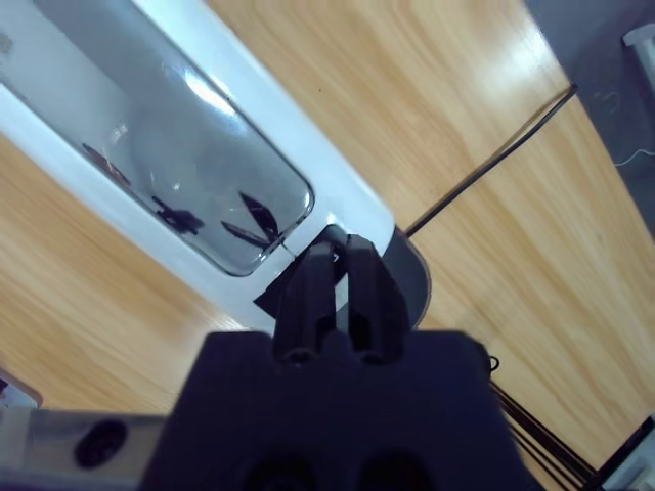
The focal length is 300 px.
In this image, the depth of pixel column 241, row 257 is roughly one hundred twenty-three millimetres.
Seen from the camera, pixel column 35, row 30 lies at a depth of ninety-six millimetres.
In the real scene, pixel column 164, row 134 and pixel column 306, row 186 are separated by fifty-five millimetres, point to point.
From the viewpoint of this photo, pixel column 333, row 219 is one hundred twenty-eight millimetres away.
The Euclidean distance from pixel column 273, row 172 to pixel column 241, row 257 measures thirty-six millimetres.
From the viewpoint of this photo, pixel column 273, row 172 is one hundred twenty millimetres away.
